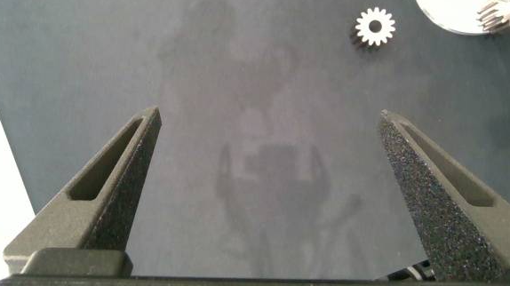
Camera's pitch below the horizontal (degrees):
87
